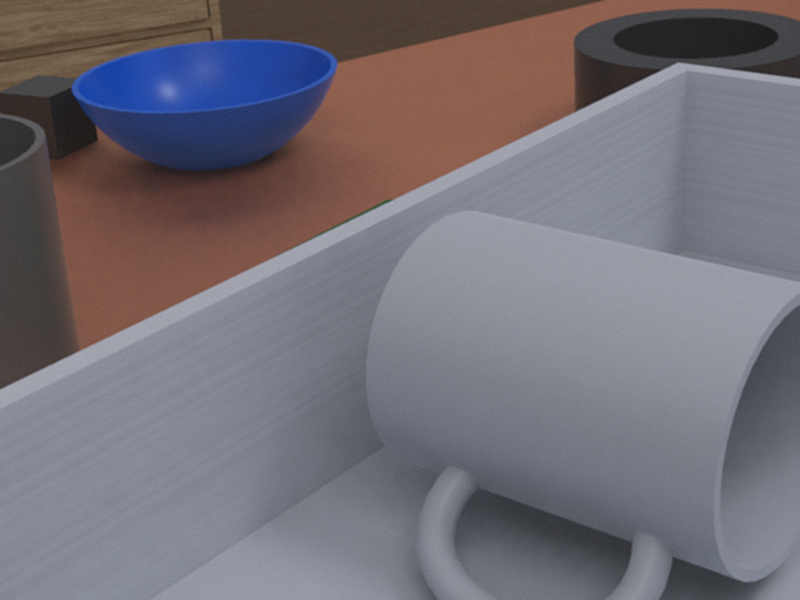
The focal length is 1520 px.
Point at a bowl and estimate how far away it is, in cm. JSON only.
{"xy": [207, 88], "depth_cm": 79.2}
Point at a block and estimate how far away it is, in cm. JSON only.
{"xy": [51, 113], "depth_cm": 74.6}
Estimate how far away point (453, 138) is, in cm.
74.8
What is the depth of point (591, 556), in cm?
40.4
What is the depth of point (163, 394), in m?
0.39
